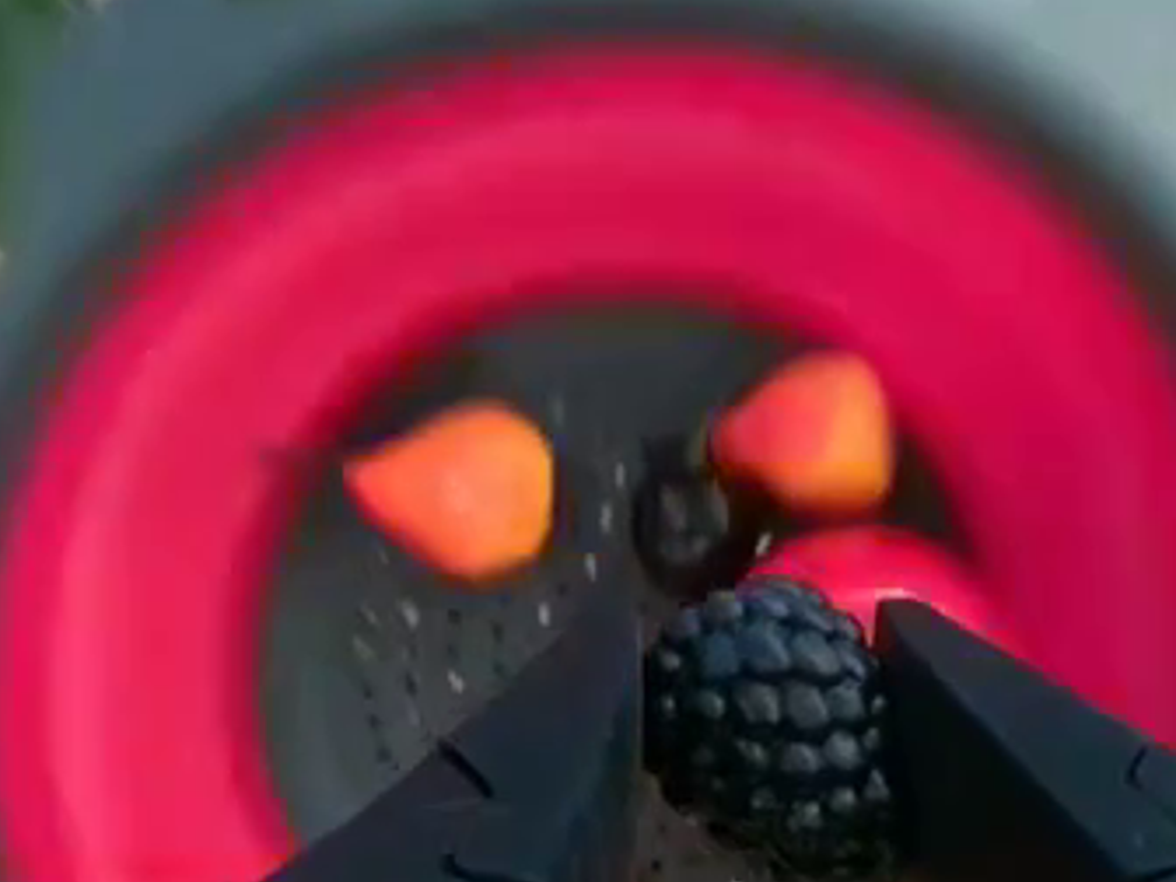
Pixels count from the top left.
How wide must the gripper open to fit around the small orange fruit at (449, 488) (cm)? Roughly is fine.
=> 3cm.
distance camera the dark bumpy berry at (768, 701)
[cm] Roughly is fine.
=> 9cm.
